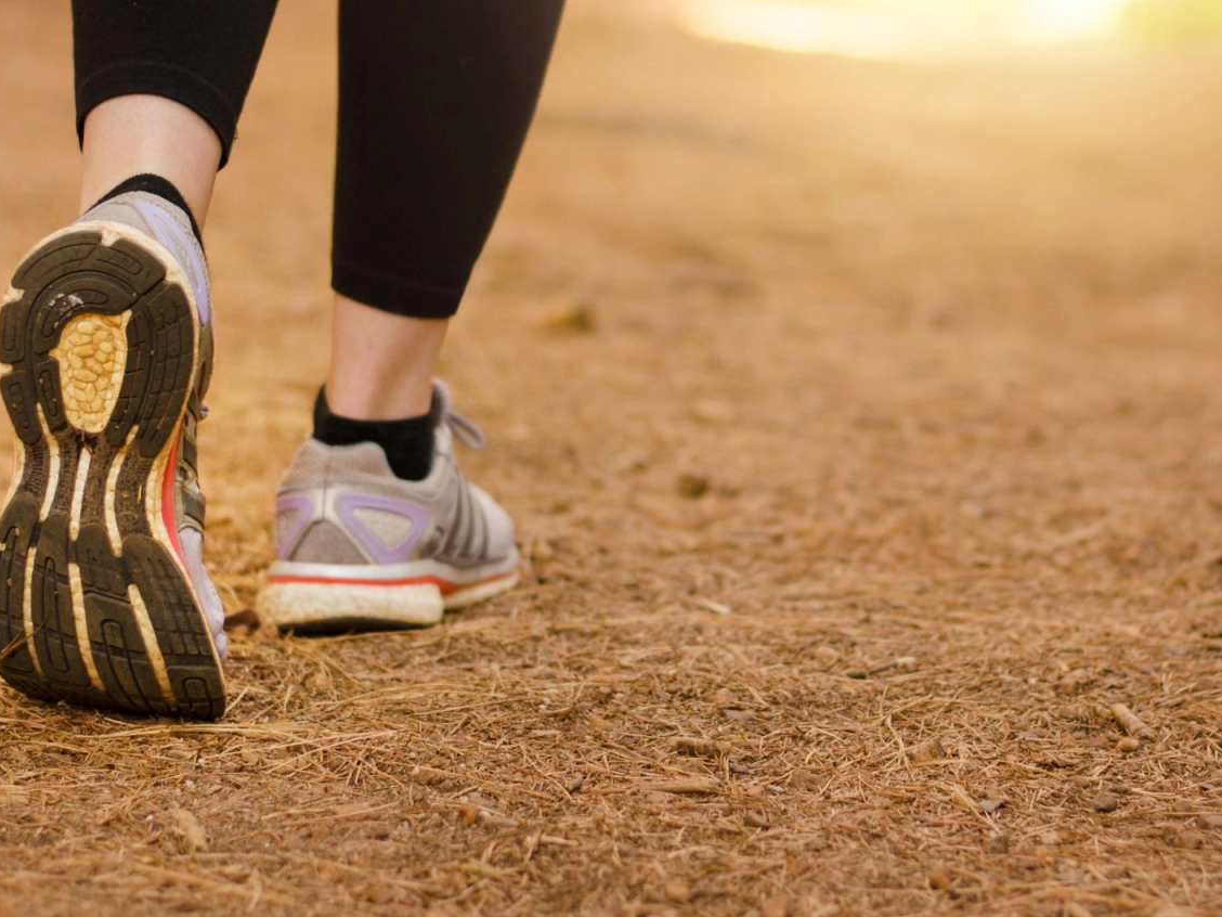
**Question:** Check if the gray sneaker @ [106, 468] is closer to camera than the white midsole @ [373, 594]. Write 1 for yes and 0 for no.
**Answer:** 1

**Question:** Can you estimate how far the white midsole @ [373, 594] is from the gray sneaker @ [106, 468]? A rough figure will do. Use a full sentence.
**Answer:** The Euclidean distance from the gray sneaker @ [106, 468] to the white midsole @ [373, 594] measures 18 cm.

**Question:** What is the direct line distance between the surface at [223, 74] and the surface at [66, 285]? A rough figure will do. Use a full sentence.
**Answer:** The distance of the surface at [223, 74] from the surface at [66, 285] is about 12 cm.

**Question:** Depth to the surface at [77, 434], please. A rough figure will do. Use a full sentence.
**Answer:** The camera's distance to the surface at [77, 434] comes out to 82 cm.

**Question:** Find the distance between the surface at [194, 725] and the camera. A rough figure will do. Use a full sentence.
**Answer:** From where the picture was taken, the surface at [194, 725] is about 84 cm away.

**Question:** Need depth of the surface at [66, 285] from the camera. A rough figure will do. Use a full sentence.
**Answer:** The surface at [66, 285] appears at a camera distance of 80 cm.

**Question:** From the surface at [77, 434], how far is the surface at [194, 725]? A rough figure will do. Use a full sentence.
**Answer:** The real-world distance between the surface at [77, 434] and the surface at [194, 725] is approximately 13 cm.

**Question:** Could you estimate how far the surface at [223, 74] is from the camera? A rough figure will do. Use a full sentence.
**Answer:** Along the camera's viewing axis, the surface at [223, 74] is 87 cm out.

